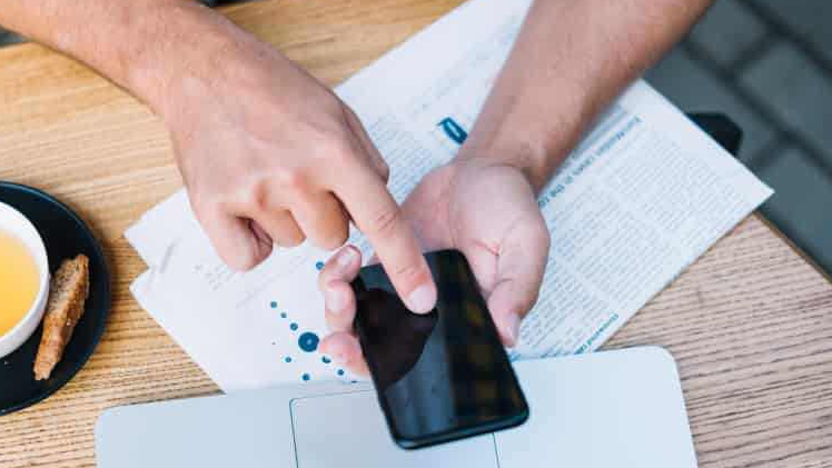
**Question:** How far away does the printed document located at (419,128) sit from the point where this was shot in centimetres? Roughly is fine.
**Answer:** 69

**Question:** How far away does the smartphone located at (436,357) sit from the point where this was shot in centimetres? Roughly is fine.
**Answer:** 58

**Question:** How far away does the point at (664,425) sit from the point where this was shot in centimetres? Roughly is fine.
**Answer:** 61

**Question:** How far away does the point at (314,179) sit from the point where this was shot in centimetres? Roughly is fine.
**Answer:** 59

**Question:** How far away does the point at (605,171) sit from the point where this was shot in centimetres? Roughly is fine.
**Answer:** 67

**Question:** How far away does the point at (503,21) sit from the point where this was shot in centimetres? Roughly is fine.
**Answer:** 71

